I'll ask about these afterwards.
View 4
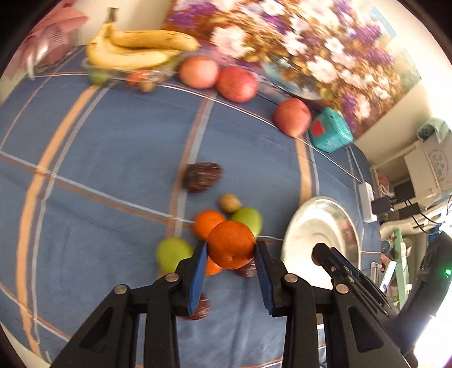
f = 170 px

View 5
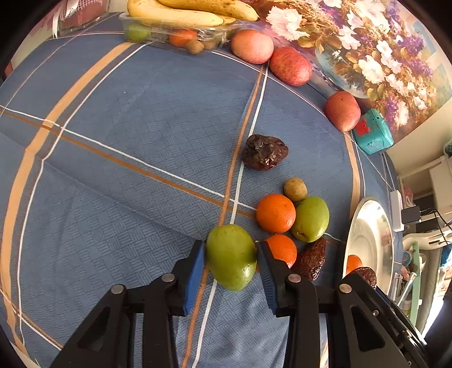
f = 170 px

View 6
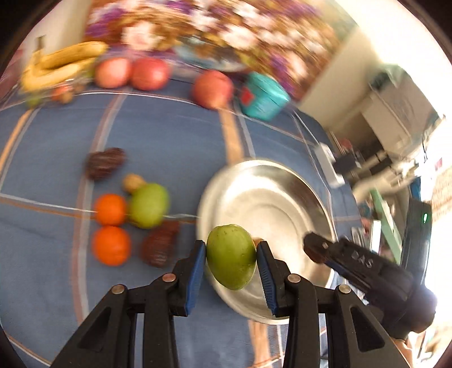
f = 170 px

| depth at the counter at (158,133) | 22.9cm |
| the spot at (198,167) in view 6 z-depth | 23.6cm |
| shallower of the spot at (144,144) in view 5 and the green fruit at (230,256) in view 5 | the green fruit at (230,256) in view 5 |
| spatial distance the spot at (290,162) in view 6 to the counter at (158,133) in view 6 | 25.0cm |
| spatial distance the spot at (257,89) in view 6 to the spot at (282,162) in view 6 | 15.7cm |
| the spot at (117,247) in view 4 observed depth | 16.6cm |
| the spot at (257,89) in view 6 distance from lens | 29.7cm |
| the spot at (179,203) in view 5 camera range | 13.9cm |
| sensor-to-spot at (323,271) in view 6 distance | 23.7cm |
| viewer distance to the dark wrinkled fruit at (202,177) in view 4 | 20.3cm |
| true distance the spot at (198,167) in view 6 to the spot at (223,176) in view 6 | 4.5cm |
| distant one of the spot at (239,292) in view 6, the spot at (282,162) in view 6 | the spot at (282,162) in view 6 |
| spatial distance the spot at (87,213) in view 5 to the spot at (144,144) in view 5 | 7.9cm |
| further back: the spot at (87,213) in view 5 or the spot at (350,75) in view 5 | the spot at (350,75) in view 5 |
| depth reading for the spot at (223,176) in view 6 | 21.3cm |
